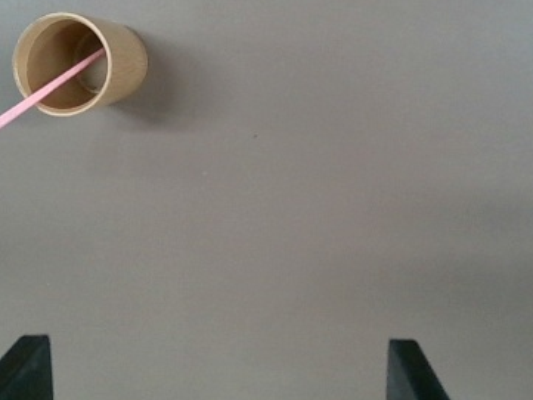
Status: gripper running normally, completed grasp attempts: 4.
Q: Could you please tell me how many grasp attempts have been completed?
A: The status message reports 4 completed grasp attempts.
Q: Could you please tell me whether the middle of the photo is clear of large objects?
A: Yes, the middle of the photo is clear of large objects.
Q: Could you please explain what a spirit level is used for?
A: A spirit level is used to check whether a surface is perfectly horizontal or vertical.
Q: Do you know how far the fingertips are from the chopstick seen at (16, 111) (meters)?
A: ~0.336 meters
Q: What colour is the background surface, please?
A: Brownish grey
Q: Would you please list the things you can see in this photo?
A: I can see a tan cylindrical container, a thin pink stick resting in it, and two dark gripper jaws at the bottom edge.
